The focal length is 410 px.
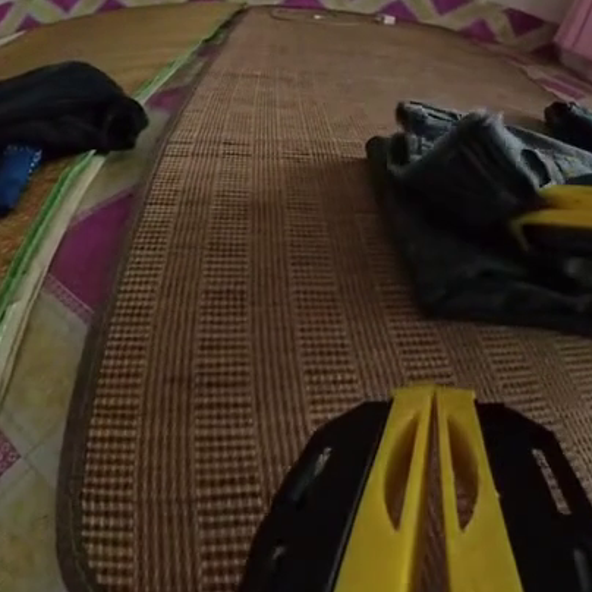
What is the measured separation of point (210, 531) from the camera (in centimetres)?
18.2

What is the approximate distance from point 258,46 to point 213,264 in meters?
0.80

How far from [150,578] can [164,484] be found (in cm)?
4.8

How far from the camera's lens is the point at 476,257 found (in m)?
0.29

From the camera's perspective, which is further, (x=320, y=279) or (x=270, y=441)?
(x=320, y=279)

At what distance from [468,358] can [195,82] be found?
2.082 ft

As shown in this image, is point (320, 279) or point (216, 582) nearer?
point (216, 582)

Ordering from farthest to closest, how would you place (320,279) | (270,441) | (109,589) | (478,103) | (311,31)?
(311,31) > (478,103) > (320,279) > (270,441) > (109,589)

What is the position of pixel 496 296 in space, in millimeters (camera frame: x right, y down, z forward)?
(146, -3, 284)

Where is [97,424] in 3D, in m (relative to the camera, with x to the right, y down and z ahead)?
(-0.118, 0.065, 0.226)

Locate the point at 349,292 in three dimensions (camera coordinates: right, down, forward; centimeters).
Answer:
(3.8, -0.3, 30.3)

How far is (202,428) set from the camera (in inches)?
8.83

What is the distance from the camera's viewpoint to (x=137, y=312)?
28.7 cm

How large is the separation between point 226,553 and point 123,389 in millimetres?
115

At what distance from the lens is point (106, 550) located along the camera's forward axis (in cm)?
17.5

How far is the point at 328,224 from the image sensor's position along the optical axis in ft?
1.19

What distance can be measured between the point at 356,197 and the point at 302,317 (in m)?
0.17

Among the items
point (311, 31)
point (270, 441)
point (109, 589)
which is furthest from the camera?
point (311, 31)

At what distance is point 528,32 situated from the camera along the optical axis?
64.78 inches

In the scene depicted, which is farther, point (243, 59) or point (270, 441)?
point (243, 59)

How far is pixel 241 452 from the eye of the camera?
21.4 centimetres

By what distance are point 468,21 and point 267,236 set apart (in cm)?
194.8

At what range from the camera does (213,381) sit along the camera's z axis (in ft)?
0.81
